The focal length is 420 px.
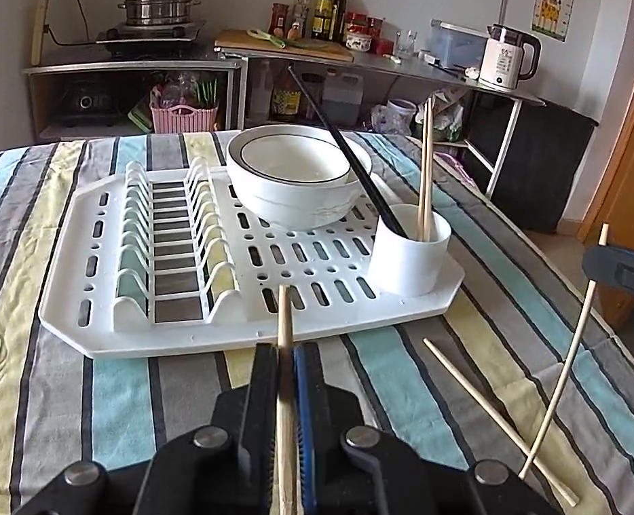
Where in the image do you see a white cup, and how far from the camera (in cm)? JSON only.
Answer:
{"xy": [408, 256], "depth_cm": 35.5}

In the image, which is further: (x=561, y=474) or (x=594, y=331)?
(x=594, y=331)

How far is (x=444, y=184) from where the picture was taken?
2.026ft

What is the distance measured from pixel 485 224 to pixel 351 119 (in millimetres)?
1214

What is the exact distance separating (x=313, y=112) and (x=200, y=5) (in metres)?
0.650

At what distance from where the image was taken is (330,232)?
1.511ft

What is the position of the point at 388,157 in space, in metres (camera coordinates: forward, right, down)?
(0.665, 0.119, -0.163)

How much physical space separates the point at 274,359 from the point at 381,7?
1759 mm

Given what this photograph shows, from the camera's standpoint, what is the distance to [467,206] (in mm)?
573

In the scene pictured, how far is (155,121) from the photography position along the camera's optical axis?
1.238m

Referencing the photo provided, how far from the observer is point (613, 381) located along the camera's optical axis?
33.8cm

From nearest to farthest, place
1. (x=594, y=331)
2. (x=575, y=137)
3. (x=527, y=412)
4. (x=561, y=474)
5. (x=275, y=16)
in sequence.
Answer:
(x=561, y=474) → (x=527, y=412) → (x=594, y=331) → (x=275, y=16) → (x=575, y=137)

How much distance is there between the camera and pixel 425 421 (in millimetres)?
288

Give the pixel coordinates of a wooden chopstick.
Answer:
(287, 452)

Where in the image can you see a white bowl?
(294, 181)

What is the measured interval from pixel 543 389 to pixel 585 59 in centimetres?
216.1

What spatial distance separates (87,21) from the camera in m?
1.350

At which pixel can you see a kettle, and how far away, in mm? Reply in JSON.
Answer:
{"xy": [510, 55], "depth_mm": 1235}

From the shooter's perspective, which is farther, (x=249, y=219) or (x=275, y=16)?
(x=275, y=16)

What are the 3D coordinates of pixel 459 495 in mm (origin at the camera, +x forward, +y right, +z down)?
(68, 28, 46)

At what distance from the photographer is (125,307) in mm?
285

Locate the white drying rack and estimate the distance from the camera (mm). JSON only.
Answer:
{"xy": [126, 323], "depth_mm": 290}
